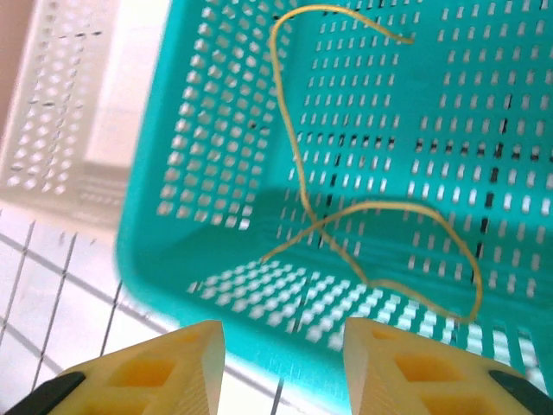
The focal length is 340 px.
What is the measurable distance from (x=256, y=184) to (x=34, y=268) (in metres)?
0.351

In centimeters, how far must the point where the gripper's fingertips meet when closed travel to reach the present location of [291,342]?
5.3

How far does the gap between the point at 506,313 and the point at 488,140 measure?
10.1 cm

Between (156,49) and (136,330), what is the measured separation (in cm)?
29.5

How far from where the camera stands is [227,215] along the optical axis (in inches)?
9.76

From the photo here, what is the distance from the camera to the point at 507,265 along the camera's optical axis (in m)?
0.192

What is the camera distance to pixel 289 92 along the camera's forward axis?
0.273 meters

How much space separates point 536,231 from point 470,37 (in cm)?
12.8

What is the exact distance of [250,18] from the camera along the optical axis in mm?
238

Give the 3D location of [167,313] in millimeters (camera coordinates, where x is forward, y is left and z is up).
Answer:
(175, 56, -53)

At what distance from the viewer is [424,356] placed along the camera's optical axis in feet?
0.230

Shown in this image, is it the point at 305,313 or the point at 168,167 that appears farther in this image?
the point at 168,167

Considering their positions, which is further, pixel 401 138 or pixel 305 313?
pixel 401 138

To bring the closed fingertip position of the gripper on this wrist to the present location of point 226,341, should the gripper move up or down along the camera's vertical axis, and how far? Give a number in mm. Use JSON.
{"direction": "down", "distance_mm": 25}

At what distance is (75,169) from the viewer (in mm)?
399

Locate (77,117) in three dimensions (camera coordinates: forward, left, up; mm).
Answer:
(394, 232, 109)

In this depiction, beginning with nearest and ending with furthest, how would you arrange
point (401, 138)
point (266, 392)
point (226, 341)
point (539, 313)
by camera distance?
1. point (226, 341)
2. point (539, 313)
3. point (401, 138)
4. point (266, 392)

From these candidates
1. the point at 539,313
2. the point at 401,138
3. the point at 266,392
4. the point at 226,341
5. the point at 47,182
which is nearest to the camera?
the point at 226,341

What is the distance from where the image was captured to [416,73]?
231mm

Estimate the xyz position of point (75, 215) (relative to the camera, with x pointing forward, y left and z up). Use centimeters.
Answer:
(30.1, 17.8, -0.4)

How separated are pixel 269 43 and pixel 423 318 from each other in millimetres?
212

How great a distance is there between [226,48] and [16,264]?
42.9 centimetres

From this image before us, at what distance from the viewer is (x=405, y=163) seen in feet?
0.744

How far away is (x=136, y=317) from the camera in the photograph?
33.2 cm

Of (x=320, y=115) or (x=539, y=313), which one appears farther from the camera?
(x=320, y=115)

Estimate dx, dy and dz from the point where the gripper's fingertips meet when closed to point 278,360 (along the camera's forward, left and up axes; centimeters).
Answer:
(4.8, 0.1, -2.8)

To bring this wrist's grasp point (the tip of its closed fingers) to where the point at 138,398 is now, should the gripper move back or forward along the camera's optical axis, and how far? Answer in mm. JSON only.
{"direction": "back", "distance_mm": 35}
